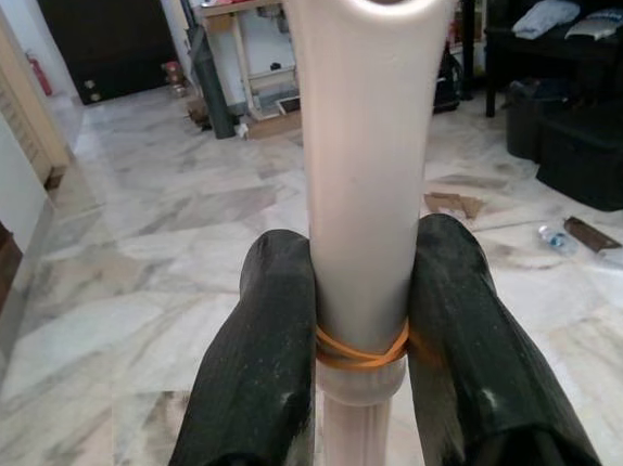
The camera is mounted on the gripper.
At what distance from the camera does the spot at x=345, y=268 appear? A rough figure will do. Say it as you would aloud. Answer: Eight centimetres
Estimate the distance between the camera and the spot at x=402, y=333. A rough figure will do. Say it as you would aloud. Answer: Nine centimetres
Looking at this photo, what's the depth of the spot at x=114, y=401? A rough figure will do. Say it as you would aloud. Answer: One hundred thirteen centimetres
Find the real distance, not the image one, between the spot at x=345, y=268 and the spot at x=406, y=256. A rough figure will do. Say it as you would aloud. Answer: One centimetre
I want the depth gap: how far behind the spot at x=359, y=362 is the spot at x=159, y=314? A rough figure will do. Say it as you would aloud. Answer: One hundred twenty-nine centimetres
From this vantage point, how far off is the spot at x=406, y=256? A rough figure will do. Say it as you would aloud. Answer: Eight centimetres
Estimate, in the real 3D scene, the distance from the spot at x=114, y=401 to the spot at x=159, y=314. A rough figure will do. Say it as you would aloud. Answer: Thirty centimetres
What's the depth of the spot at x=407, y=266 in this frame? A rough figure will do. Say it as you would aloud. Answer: Eight centimetres
